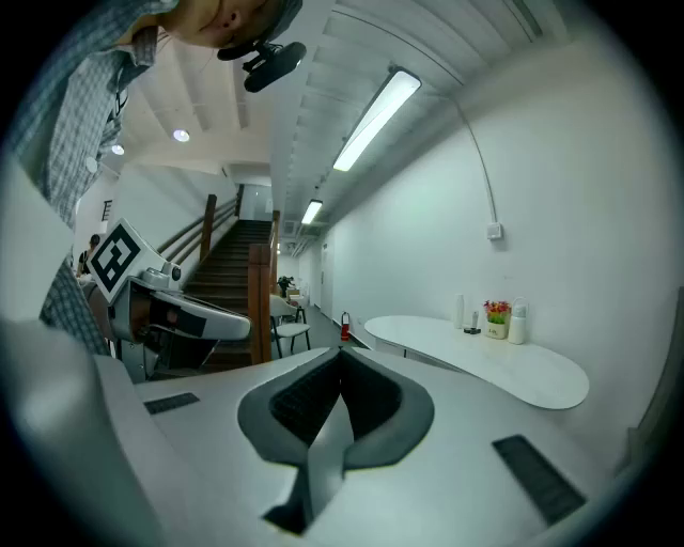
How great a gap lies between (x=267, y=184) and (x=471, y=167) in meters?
6.318

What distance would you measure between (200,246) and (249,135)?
3.107 meters

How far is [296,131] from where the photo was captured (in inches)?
53.94

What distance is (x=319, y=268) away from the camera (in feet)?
15.965

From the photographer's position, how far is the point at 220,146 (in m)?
3.200

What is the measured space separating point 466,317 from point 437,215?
0.785 m

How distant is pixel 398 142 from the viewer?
1473 millimetres

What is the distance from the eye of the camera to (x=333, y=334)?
2.798 meters

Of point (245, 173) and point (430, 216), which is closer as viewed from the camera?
point (430, 216)

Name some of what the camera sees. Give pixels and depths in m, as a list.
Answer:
- counter (481, 358): 0.468 m

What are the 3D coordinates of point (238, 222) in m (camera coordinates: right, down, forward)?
(-3.051, -1.449, 4.154)

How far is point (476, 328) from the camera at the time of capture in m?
0.731

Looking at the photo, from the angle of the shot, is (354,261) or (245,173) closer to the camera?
(354,261)

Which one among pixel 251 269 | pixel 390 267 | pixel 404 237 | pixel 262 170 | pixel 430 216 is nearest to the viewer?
pixel 251 269

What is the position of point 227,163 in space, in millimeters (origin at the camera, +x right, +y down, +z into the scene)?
(-3810, -3571, 4038)

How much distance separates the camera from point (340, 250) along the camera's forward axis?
3.099 m

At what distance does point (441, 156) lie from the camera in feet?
3.286

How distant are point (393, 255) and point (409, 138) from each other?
4.152 feet
